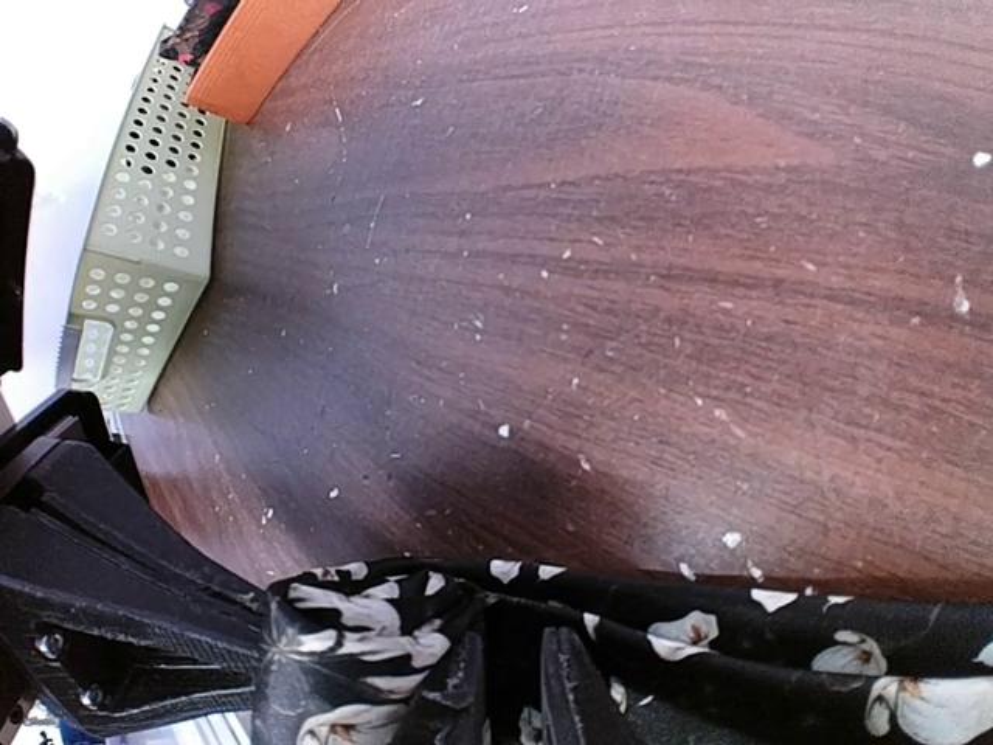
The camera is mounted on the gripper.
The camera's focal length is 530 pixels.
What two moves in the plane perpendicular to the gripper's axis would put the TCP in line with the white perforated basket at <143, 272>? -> 204 millimeters to the left and 40 millimeters up
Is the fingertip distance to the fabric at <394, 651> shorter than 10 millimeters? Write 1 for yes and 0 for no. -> 0
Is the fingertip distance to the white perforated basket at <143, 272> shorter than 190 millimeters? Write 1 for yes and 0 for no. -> 0
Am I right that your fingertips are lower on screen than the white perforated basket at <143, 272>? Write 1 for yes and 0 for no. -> 1
